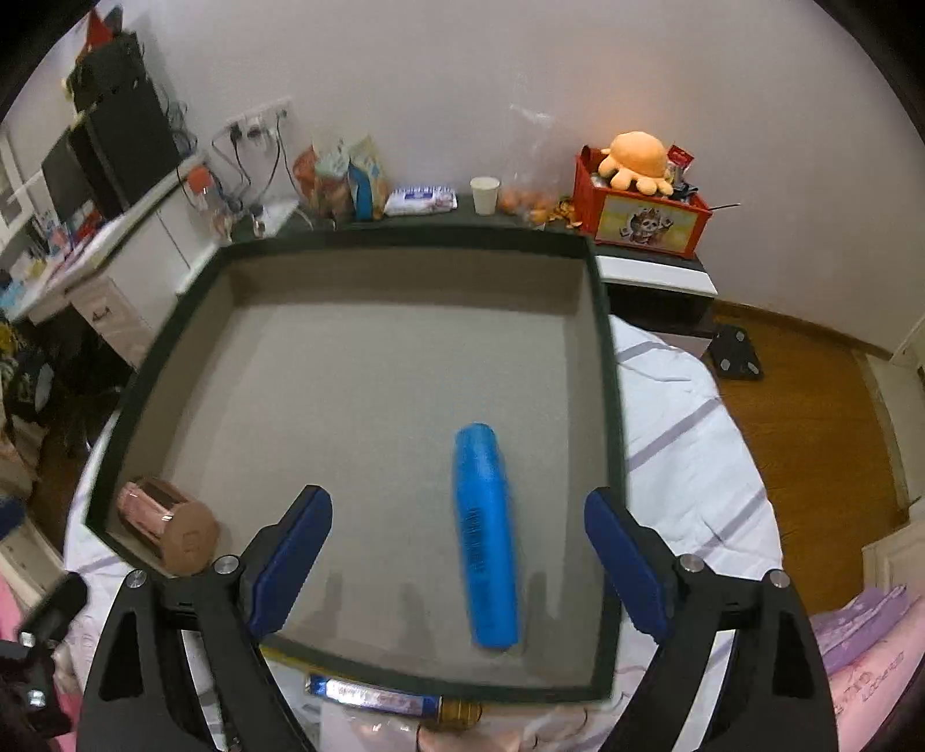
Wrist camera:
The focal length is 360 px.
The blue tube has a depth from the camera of 0.14 meters.
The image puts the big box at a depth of 0.16 meters.
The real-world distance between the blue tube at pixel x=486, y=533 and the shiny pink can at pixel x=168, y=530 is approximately 0.16 meters.
